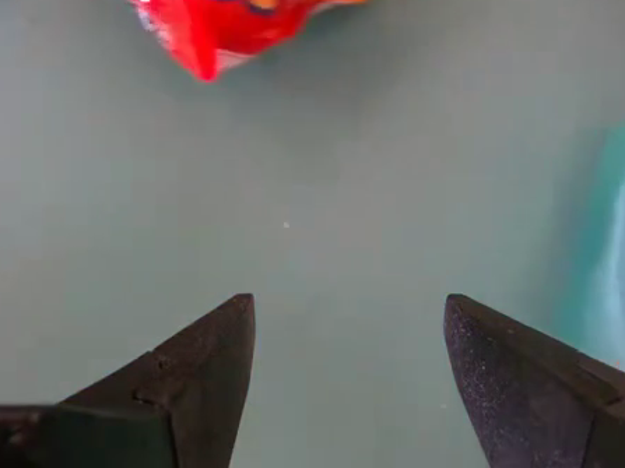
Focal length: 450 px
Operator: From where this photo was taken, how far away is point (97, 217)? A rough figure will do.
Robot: Approximately 18cm.
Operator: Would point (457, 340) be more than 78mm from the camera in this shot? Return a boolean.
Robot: true
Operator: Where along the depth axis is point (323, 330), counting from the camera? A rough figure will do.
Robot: 20cm.
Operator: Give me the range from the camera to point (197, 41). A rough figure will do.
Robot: It's roughly 16cm from the lens.
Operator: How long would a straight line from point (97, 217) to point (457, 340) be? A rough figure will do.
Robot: Close to 15cm.
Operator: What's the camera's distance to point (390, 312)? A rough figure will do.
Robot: Roughly 20cm.
